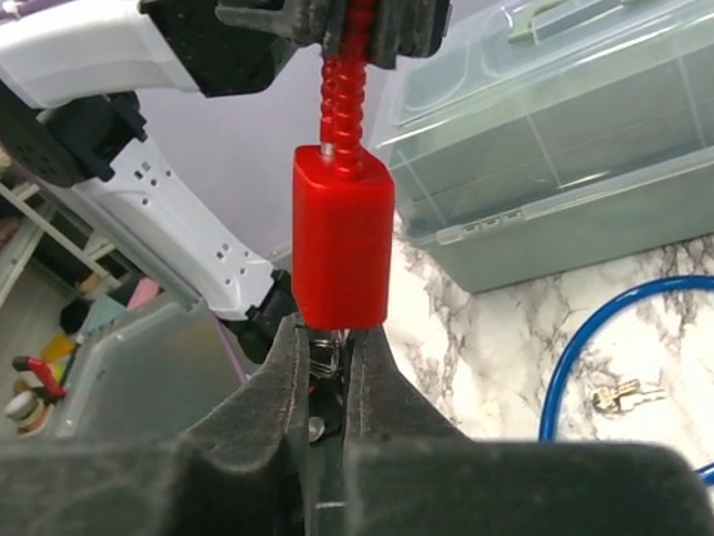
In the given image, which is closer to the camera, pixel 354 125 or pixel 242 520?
pixel 242 520

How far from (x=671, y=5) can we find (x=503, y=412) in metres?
0.350

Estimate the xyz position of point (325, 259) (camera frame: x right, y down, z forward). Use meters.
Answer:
(-0.006, -0.002, 0.108)

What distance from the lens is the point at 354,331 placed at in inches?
4.94

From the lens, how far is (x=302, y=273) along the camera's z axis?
0.376 feet

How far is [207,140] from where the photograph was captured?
0.817m

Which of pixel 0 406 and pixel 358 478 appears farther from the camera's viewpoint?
pixel 0 406

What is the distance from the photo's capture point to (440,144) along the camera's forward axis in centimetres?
49.2

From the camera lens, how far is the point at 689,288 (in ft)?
1.619

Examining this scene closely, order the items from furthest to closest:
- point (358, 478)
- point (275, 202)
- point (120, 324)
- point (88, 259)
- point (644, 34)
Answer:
point (88, 259) > point (120, 324) > point (275, 202) > point (644, 34) > point (358, 478)

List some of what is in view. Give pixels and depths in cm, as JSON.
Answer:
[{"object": "small metal key", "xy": [615, 398], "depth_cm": 46.7}, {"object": "lock", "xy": [354, 236], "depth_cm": 10.7}]

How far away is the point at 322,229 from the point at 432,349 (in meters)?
0.525

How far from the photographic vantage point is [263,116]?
2.613 feet

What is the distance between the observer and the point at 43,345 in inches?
109.67

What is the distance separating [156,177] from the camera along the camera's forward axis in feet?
1.643

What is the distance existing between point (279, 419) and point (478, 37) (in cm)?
52.7

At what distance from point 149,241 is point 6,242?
2.669 m

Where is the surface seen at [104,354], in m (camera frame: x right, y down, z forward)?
(-0.442, 0.151, 1.026)
